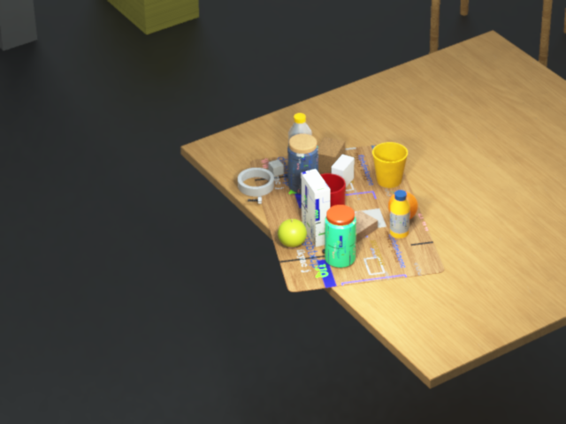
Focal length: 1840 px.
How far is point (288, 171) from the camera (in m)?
4.720
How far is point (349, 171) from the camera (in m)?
4.748
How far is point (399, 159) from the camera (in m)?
4.766
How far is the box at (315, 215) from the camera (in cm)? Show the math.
Physical size ≈ 19.0 cm
Endpoints: (315, 170), (315, 246)
Size in the image = 246 - 170 = 76 px
Distance from the camera = focal length * physical size / size in the image = 1840 * 19.0 / 76 = 460.0 cm
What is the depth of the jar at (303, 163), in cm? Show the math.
Physical size ≈ 7.7 cm
Endpoints: (287, 163), (317, 163)
Size in the image = 317 - 287 = 30 px
Distance from the camera = focal length * physical size / size in the image = 1840 * 7.7 / 30 = 472.3 cm
